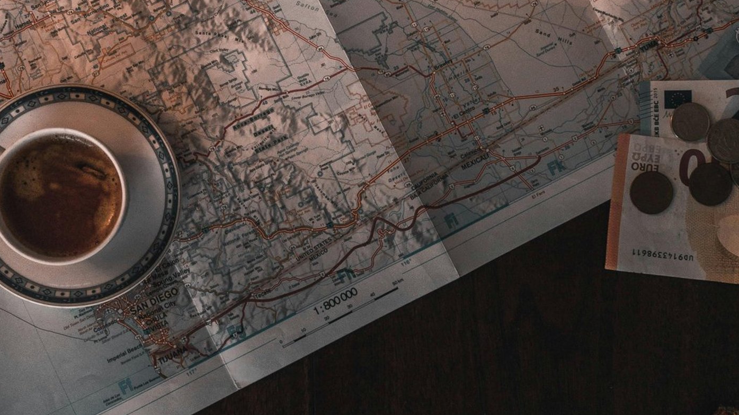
1. How far are the spot at pixel 341,145 and the white coffee cup seen at 7,160 from each other?
About 6.6 inches.
2. Compute the depth of the white coffee cup in camera coordinates.
About 18.3 inches.
3. Is distance camera to the patterned saucer smaller than 10 inches?
No.
4. What is the direct line distance between the spot at pixel 714,131 and the patterned saucer seen at 139,210?
About 11.7 inches.
5. Depth of the spot at pixel 210,289 from the viewer?
About 20.5 inches.
6. What's the distance from my viewpoint to the spot at pixel 74,253?
About 18.9 inches.
